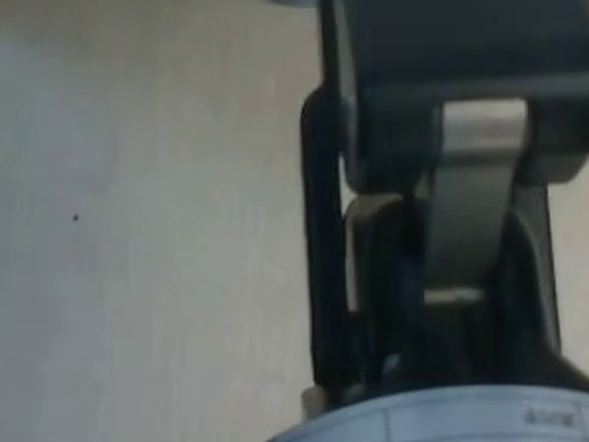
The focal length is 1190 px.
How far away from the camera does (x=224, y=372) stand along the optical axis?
1.803ft

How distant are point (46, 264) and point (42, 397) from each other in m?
0.064

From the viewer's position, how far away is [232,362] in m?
0.549

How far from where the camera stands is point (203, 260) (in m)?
0.537

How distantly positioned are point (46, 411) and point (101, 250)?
8.2 cm

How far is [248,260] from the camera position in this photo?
539 millimetres

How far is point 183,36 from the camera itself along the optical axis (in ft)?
1.693

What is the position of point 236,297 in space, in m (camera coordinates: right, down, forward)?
(-0.026, 0.035, 0.542)

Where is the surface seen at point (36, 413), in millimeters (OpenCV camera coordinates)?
(-120, 89, 547)

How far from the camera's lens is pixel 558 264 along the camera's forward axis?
55.0cm

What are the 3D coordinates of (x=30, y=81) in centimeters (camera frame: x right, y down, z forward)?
(-11.5, -6.1, 51.5)

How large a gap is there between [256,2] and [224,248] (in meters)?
0.110

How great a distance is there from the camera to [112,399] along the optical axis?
0.548 meters

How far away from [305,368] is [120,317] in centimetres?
8.8

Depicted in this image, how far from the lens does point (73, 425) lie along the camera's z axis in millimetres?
550

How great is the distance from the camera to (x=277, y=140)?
0.529 metres
